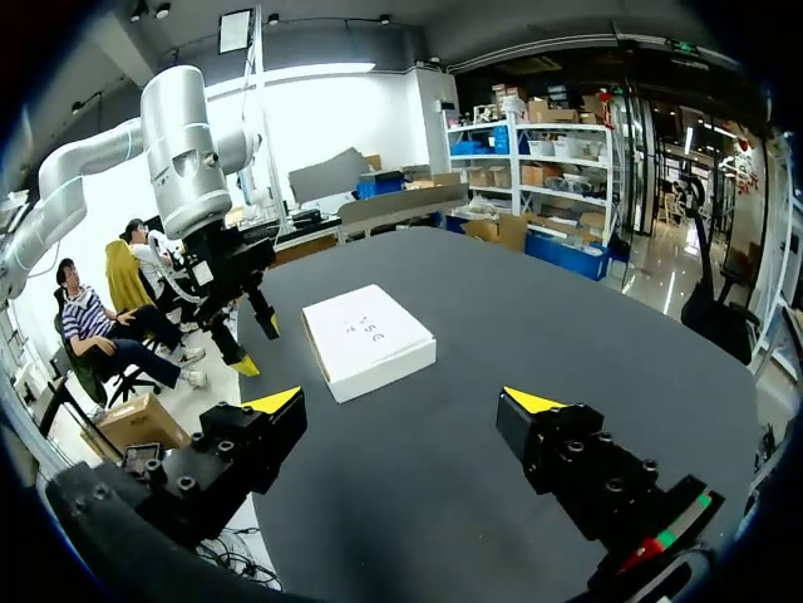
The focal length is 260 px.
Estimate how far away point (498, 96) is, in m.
2.510
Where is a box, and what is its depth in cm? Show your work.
Pixel: (370, 336)
Edge pixels: (317, 358), (414, 318)
Size in the image = sqrt((414 - 317)^2 + (358 - 318)^2) = 105 px
True size ≈ 13.8 cm
Distance from the camera = focal length * true size / size in the image = 260 * 13.8 / 105 = 34.2 cm
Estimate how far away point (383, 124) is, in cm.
324.5
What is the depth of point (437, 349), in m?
0.363
